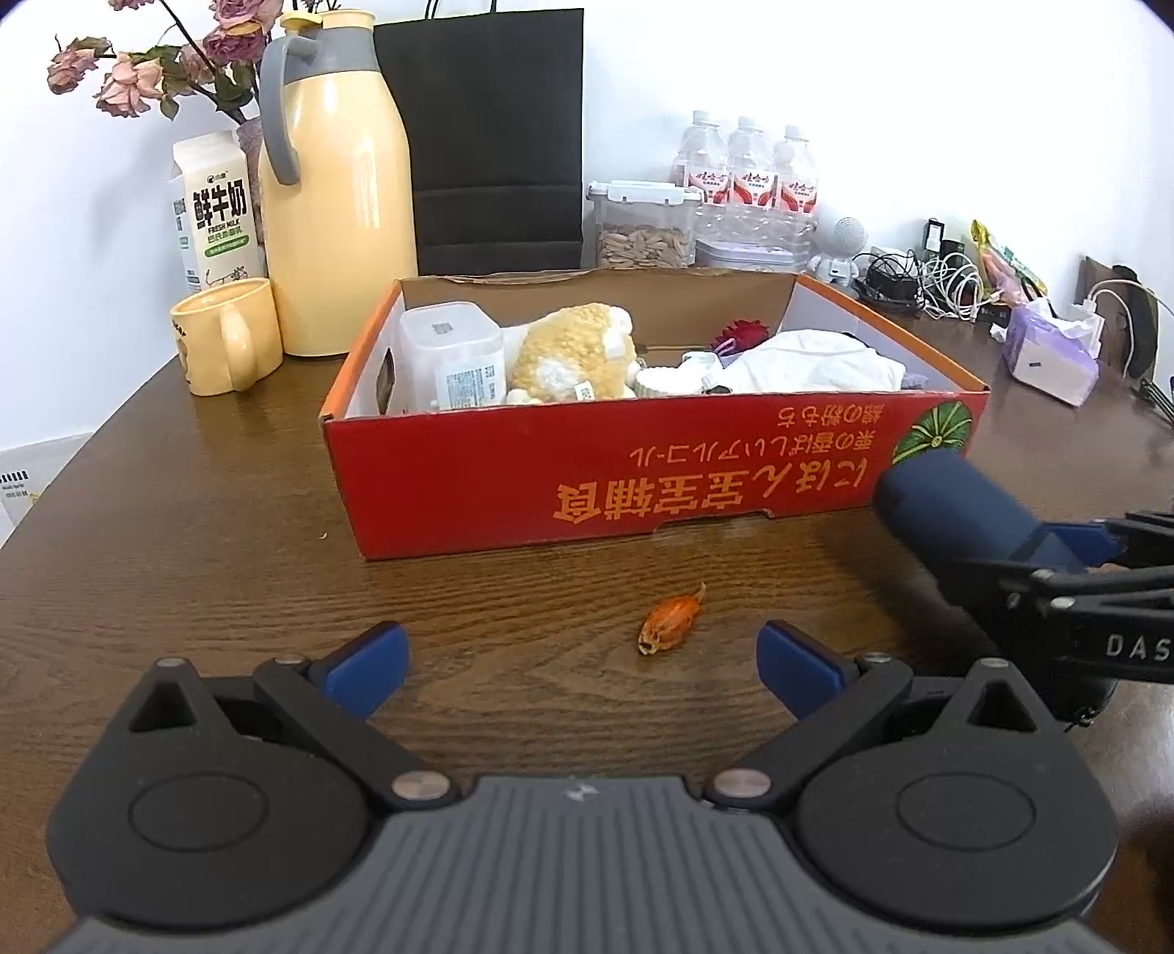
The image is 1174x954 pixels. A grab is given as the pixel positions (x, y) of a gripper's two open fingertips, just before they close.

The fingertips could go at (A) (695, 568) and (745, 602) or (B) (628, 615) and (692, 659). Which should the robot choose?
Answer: B

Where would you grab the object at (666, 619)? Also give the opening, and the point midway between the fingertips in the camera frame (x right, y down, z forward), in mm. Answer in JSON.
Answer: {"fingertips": [[624, 660], [706, 602]], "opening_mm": 45, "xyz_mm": [32, 52, 201]}

